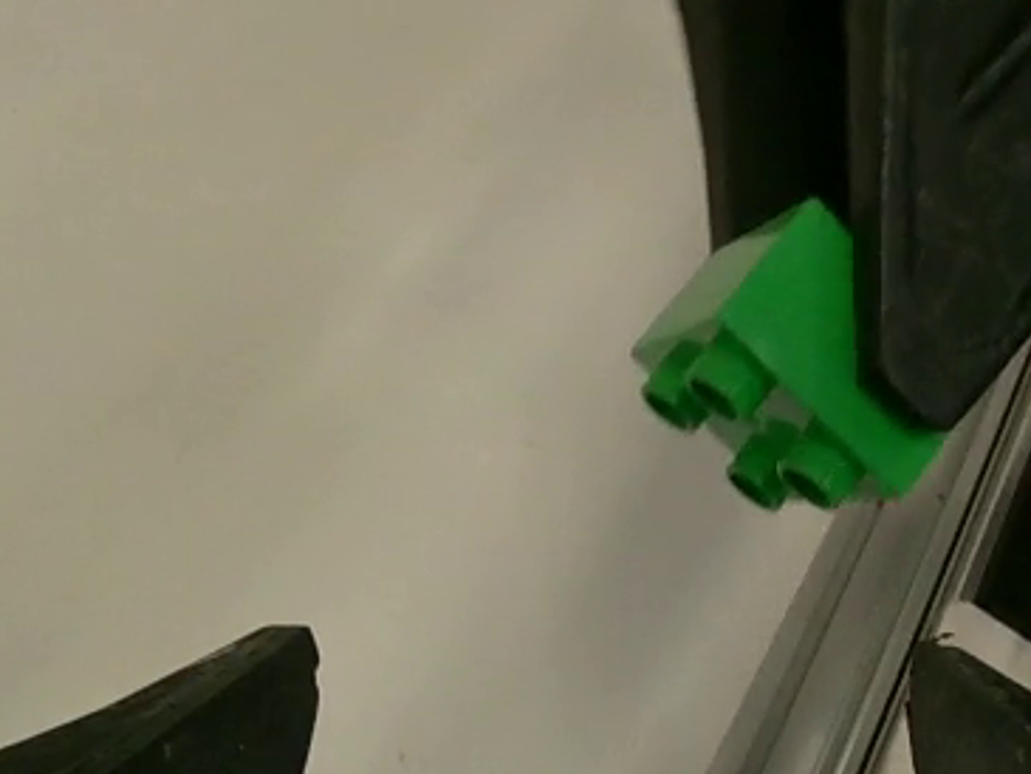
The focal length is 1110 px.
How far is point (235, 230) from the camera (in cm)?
47.5
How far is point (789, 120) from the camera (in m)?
0.161
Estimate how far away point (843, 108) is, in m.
0.164
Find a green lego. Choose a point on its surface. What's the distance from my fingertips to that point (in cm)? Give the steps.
Where the fingertips would meet: at (604, 665), depth ≈ 14.9 cm
Green lego: at (747, 360), depth ≈ 12.9 cm
Forward = object depth - fingertip depth = 12.9 - 14.9 = -2.0 cm
Right of the fingertips ≈ 1.7 cm
Down from the fingertips ≈ -3.8 cm
Distance = √(forward² + right² + down²) = √((-2.0)² + 1.7² + (-3.8)²) = 4.6 cm
